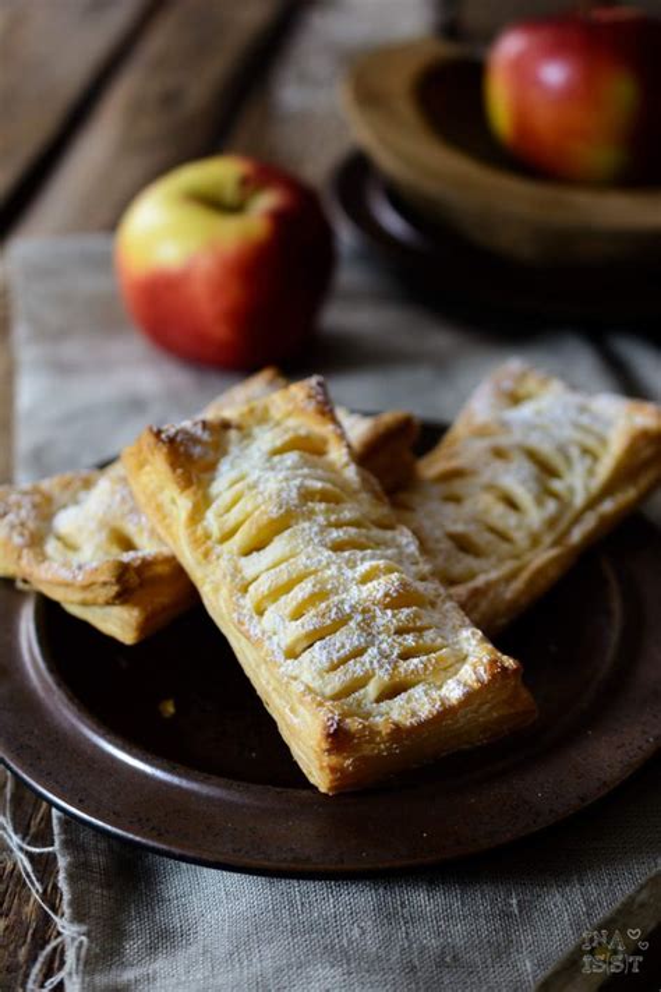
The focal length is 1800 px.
Work out how far the red apple at (225, 261) is from the camera's viewpoint.
Answer: Approx. 63.0 cm
How wide is the baked pastry crust at (324, 590) where the fingers would close on it?
Answer: Approx. 5.3 cm
Based on this photo, what's the distance between the red apple at (225, 261) and the baked pastry crust at (324, 590)?
Answer: Approx. 20.8 cm
